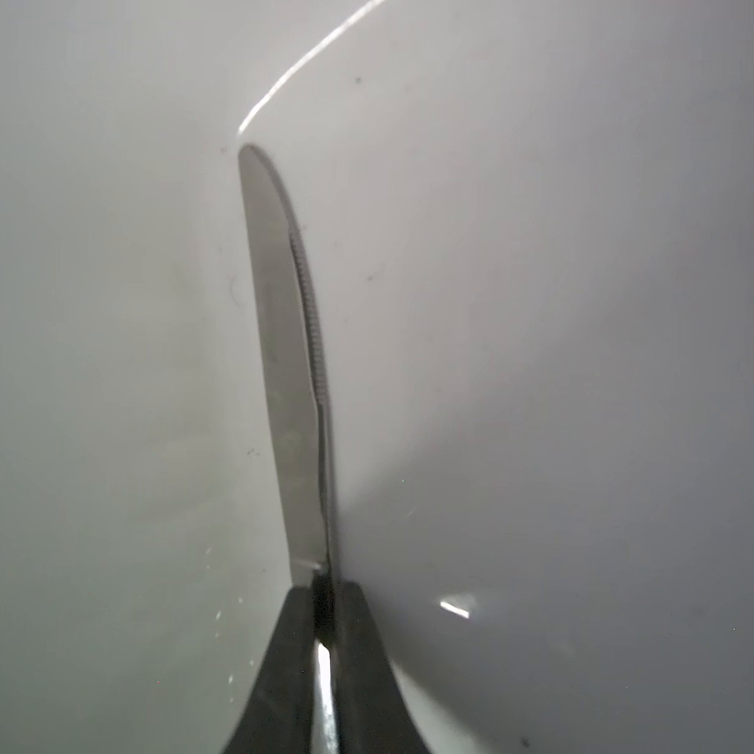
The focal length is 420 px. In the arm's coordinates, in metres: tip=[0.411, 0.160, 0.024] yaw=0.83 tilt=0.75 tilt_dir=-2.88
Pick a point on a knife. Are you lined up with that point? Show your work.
Knife: at (285, 365)
Going straight down, the gripper lands at: (334, 592)
Gap right in the image ~ -0.012 m
Gap up in the image ~ 0.050 m
Image right, in the arm's axes = (cos(yaw), sin(yaw)) = (cos(0.83), sin(0.83)) = (0.675, 0.738)
Image up, in the arm's axes = (-sin(yaw), cos(yaw)) = (-0.738, 0.675)
Move = gap right * image right + gap up * image up = -0.012 * (0.675, 0.738) + 0.050 * (-0.738, 0.675) = (-0.045, 0.025) m
Goal = tip + move = (0.411, 0.160) + (-0.045, 0.025) = (0.366, 0.185) m
Distance to move = sqrt((-0.045)**2 + 0.025**2) = 0.051 m
Lined up (within 0.02 m)? 0.051 >= 0.02, so no
